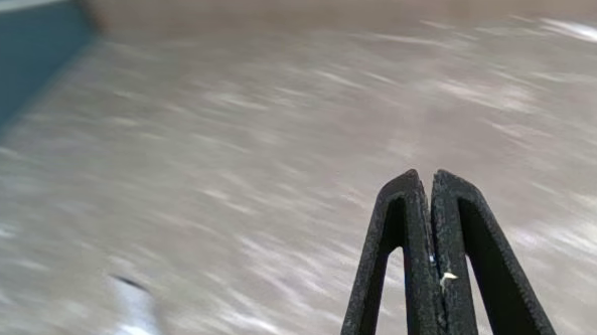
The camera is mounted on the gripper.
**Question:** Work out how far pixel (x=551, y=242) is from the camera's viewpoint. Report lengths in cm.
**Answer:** 45.6 cm

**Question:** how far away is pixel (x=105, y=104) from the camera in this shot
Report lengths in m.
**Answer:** 0.821 m

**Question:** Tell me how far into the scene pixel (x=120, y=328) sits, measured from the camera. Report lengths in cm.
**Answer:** 52.2 cm

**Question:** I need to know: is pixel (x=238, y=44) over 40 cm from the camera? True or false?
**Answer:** True

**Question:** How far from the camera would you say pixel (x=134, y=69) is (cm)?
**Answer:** 87.4 cm

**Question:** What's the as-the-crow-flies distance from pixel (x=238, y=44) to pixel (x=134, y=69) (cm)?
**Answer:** 14.0 cm

